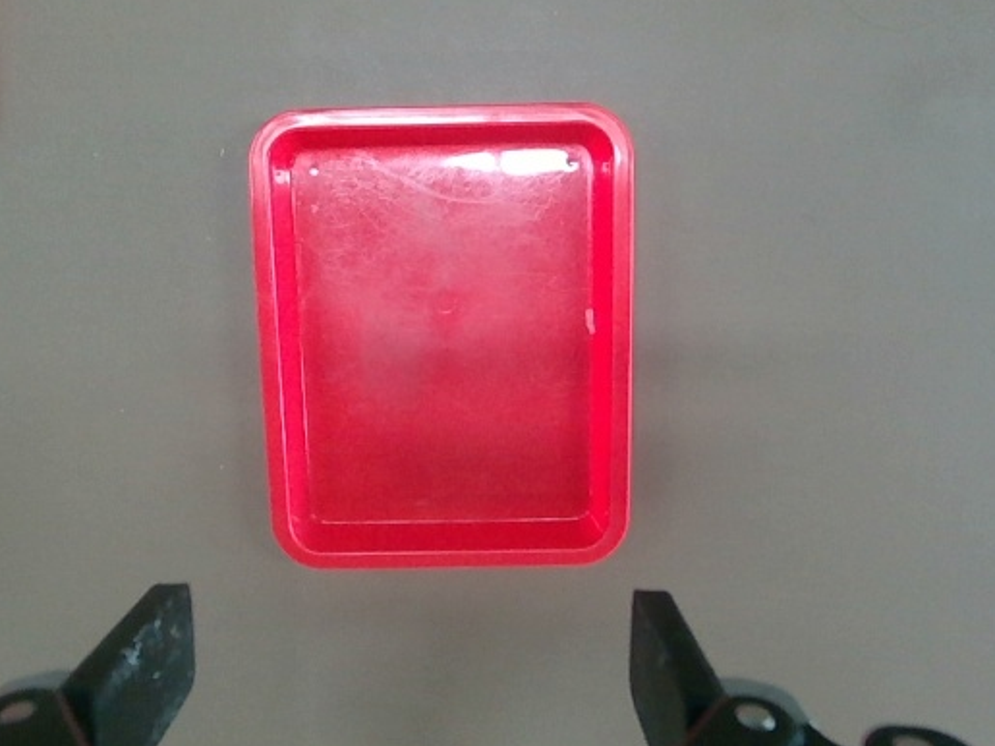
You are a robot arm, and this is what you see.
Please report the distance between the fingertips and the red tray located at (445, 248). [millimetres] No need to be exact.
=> Close to 408 millimetres.
